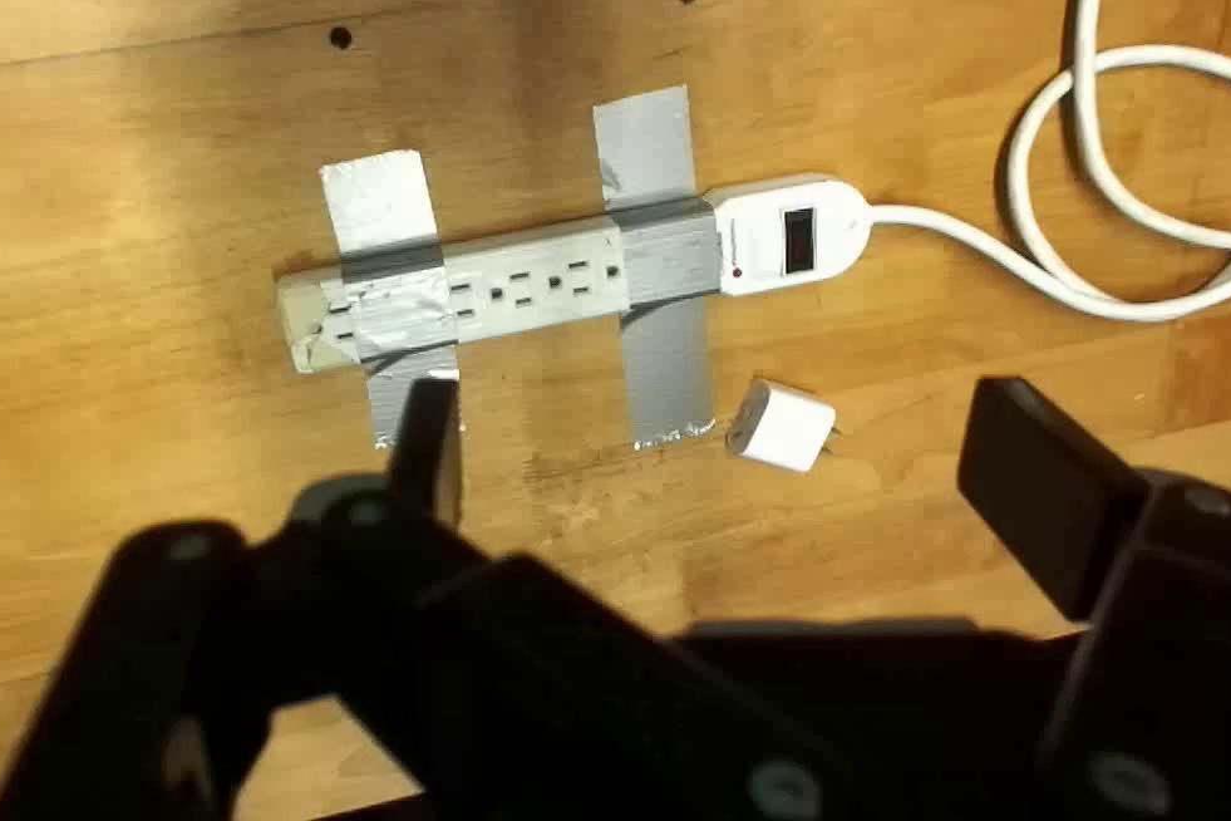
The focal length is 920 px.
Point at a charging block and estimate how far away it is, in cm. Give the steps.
Location: (788, 426)
Opposite edges: (738, 412), (826, 443)
Size in pixels = √((826 − 738)² + (443 − 412)²) = 93 px
Real size ≈ 5.1 cm
Depth = focal length × real size / size in pixels = 920 × 5.1 / 93 = 50.5 cm
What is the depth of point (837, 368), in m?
0.521
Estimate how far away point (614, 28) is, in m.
0.430
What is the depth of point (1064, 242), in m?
0.519
